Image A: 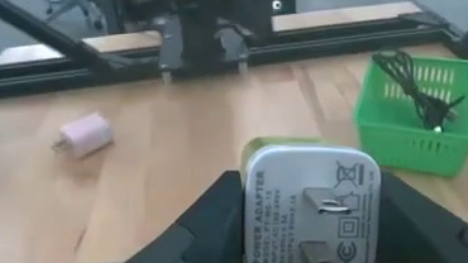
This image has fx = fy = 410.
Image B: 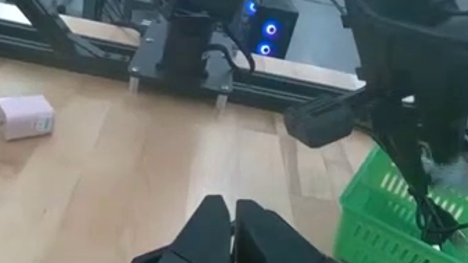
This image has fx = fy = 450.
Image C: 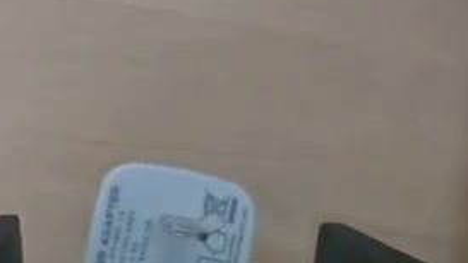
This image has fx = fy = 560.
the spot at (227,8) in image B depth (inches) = 20.1
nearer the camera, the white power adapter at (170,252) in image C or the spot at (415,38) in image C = white power adapter at (170,252) in image C
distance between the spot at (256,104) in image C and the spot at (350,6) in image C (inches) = 1.5
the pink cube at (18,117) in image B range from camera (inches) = 15.3
